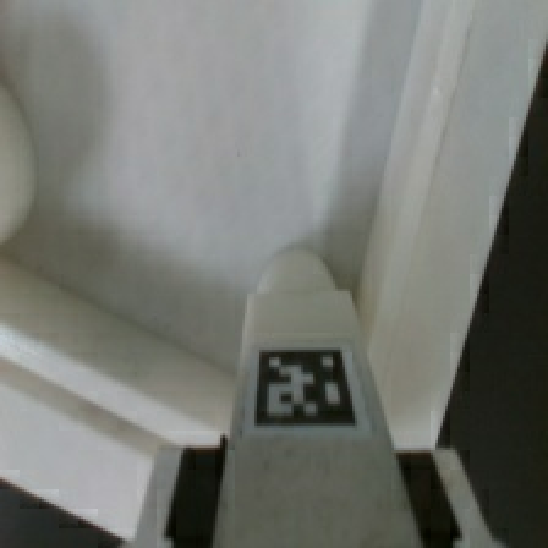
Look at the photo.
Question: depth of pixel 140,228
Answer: 5.5 inches

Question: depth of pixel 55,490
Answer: 5.1 inches

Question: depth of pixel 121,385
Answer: 4.8 inches

